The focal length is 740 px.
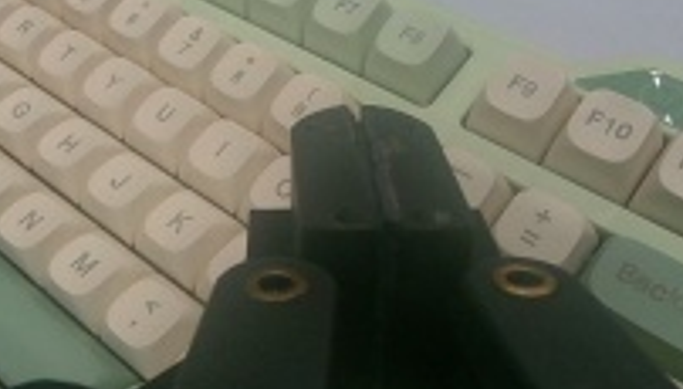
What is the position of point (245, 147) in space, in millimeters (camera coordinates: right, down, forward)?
(-21, -10, 161)

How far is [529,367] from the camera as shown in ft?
0.196

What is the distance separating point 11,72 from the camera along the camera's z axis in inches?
7.35

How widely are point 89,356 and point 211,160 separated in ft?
0.158

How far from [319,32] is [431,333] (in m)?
0.113

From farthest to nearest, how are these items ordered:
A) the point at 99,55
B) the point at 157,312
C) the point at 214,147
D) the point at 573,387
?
the point at 99,55 → the point at 214,147 → the point at 157,312 → the point at 573,387

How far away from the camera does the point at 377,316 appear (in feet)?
0.250

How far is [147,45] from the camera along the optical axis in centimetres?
18.3

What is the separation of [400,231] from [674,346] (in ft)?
0.255

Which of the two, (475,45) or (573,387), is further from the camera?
(475,45)

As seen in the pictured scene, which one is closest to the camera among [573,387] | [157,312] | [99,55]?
[573,387]

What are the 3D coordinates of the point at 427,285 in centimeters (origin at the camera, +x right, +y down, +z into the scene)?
(0.8, 0.9, 7.4)

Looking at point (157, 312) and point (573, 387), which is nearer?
point (573, 387)

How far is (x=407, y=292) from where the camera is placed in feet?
0.243

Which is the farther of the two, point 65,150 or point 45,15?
point 45,15

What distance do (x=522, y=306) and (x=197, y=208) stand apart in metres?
0.101

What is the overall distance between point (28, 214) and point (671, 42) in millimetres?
177

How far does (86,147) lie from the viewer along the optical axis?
0.168m

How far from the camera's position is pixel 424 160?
80mm

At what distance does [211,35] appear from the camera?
178mm

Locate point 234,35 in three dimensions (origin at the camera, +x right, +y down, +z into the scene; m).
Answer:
(-0.028, -0.041, 0.187)

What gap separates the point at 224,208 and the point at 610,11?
135 mm

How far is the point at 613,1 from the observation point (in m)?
0.224
